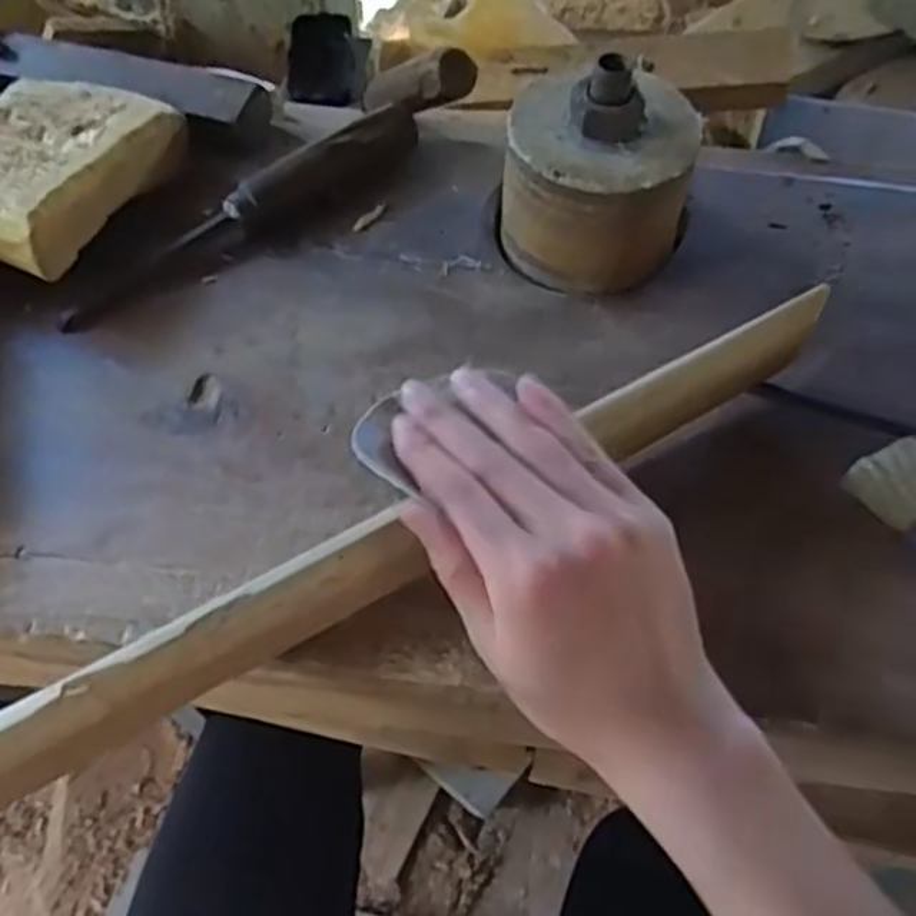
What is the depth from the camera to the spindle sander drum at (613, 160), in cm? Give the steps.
Edge pixels: (605, 53), (605, 293)
Actual span parallel to the image plane ≈ 13.0 cm
Apparent span = 293 - 53 = 240 px
Focal length ≈ 850 px
Distance = focal length · actual span / apparent span = 850 · 13.0 / 240 = 46.0 cm
